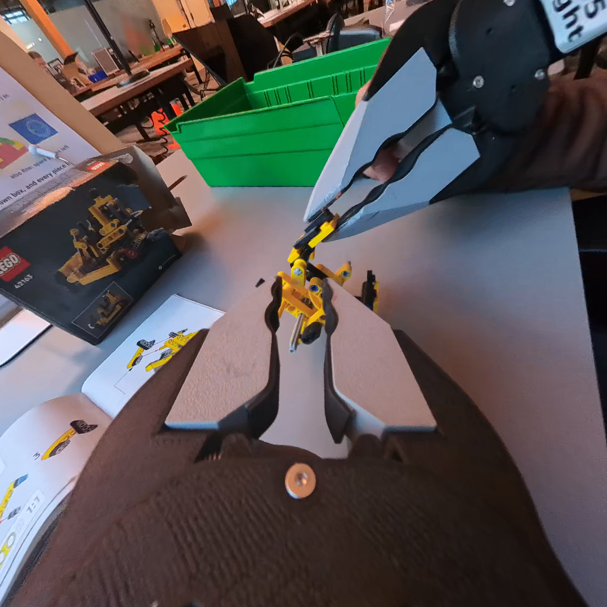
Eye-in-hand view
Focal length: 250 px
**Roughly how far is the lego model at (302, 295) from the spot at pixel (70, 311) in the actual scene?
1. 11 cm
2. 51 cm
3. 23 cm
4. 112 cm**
3.

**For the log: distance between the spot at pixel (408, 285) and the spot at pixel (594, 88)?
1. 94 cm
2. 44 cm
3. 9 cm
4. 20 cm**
4.

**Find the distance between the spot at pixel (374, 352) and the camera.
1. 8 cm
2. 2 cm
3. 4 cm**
1.

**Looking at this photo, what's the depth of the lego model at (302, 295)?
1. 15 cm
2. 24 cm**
1.

